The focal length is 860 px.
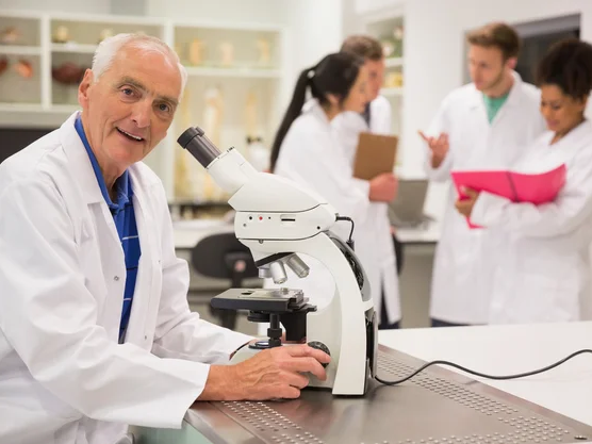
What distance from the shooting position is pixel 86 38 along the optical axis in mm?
6539

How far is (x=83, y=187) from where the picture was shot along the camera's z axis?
1534 millimetres

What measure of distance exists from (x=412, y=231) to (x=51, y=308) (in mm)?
3383

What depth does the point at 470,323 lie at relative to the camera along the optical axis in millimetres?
3578

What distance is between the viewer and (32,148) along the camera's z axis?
153 cm

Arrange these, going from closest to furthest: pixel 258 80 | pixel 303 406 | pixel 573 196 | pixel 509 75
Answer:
pixel 303 406 < pixel 573 196 < pixel 509 75 < pixel 258 80

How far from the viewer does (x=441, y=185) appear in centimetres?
547

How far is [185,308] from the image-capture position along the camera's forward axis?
5.97 ft

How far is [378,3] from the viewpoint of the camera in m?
5.89

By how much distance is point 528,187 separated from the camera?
3.00 m

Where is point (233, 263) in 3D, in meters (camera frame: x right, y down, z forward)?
(-0.29, 0.19, 3.98)

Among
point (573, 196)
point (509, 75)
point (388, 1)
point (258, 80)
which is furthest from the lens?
point (258, 80)

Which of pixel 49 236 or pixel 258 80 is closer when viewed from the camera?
pixel 49 236

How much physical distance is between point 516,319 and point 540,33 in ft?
6.64

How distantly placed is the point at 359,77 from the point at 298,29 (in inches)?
145

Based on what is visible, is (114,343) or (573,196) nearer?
(114,343)

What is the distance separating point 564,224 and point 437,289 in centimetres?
86

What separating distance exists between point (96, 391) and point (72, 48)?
5.24m

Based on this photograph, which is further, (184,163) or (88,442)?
(184,163)

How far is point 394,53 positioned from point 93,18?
7.20ft

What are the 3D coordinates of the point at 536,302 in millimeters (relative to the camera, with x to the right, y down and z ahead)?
(874, 295, 3125)

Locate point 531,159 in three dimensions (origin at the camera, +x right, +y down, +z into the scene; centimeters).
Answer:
(89, -24, 323)

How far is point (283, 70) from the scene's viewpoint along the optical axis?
6.83 metres
